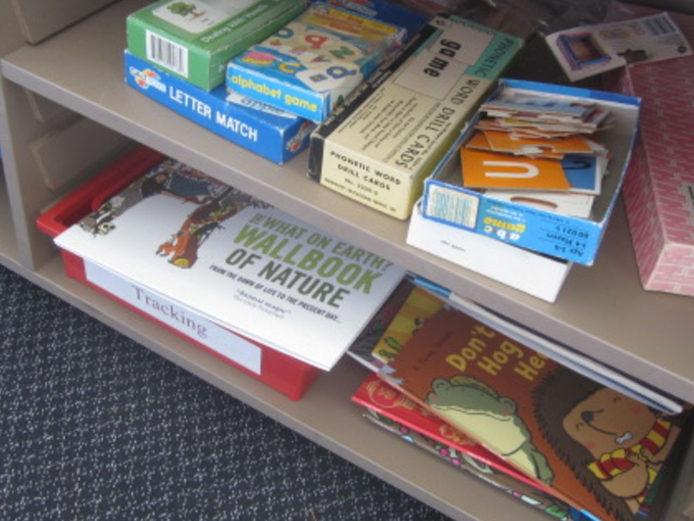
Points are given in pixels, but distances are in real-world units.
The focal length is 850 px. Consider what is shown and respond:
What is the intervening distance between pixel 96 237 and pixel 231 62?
250mm

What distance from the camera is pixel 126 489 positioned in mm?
809

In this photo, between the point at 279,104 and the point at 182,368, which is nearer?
the point at 279,104

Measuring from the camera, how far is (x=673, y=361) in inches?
23.1

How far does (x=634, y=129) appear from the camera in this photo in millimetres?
677

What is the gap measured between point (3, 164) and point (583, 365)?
2.11 feet

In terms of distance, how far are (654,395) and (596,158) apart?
0.20 m

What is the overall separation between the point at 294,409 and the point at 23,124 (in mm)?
375

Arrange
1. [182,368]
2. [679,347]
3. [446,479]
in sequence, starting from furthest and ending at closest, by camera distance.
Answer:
[182,368]
[446,479]
[679,347]

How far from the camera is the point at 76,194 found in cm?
89

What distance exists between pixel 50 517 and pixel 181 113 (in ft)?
1.28

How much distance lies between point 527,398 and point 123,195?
1.50ft

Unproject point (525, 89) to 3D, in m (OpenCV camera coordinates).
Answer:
(0.15, -0.14, 0.69)

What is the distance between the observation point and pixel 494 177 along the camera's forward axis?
2.02 feet

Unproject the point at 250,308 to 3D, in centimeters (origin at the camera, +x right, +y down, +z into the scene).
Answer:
(-9, 4, 77)

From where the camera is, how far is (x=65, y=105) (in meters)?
0.74

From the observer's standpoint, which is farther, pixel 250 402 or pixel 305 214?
pixel 250 402

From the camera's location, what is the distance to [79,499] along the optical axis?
2.61 ft

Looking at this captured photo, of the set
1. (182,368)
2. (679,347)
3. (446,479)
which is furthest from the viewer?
(182,368)

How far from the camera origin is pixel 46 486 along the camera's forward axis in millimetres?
800

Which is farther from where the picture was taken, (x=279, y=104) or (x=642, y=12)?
(x=642, y=12)

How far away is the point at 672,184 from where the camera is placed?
2.15ft

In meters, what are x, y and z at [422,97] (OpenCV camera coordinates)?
(0.06, -0.13, 0.70)
